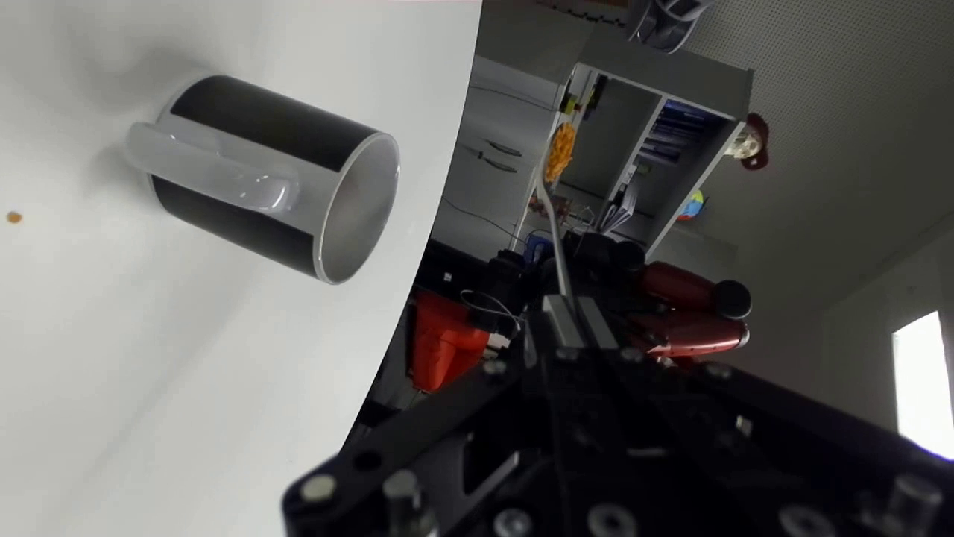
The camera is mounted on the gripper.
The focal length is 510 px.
Operator: Depth to the black-and-white mug, please.
A: 217 mm
B: 429 mm
C: 849 mm
Robot: A: 217 mm
Operator: Could a parallel gripper set to 200 mm close around the black-and-white mug?
A: Yes
B: No
Robot: A: Yes
